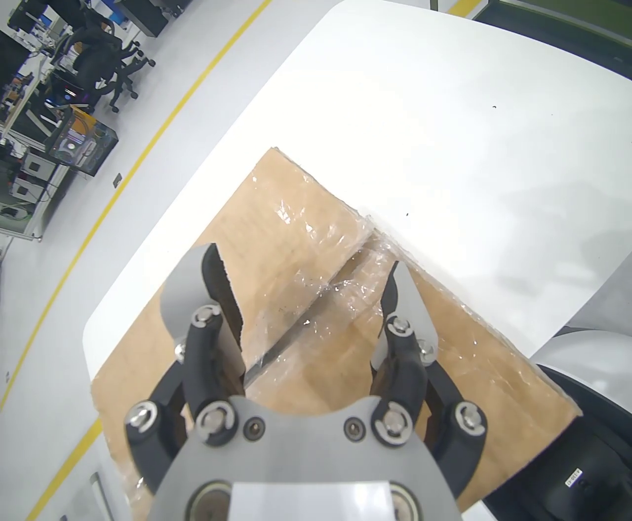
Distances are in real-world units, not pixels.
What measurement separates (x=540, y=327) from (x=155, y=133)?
2.60 m

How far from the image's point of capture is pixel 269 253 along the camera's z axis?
6.60 inches

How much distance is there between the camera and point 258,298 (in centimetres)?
16.4

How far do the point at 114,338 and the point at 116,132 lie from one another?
2.87 meters

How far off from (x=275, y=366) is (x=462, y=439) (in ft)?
0.35

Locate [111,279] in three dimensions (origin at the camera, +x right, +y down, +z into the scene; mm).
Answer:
(-1462, 124, 1694)

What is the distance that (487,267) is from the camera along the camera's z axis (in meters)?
0.25

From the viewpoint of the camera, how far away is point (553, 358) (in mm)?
406

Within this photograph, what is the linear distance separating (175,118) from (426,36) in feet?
7.10

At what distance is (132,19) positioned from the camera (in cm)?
248.9

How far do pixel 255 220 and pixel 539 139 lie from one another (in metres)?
0.33

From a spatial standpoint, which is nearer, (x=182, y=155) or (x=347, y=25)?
(x=347, y=25)

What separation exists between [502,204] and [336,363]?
26.4 centimetres

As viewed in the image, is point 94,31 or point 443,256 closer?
point 443,256

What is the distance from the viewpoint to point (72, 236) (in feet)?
7.26

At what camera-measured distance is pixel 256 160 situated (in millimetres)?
431

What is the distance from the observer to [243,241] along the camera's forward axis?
0.597 ft

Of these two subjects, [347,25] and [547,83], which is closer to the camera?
[547,83]

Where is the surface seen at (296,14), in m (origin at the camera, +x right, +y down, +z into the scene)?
(-0.086, -1.758, 1.556)

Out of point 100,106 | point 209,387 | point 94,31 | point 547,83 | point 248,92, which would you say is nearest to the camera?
point 209,387

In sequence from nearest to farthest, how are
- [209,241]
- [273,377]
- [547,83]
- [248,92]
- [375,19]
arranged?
1. [273,377]
2. [209,241]
3. [547,83]
4. [375,19]
5. [248,92]

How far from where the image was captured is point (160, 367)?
0.633ft

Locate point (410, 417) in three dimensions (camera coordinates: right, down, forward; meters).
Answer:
(0.027, 0.041, 0.060)
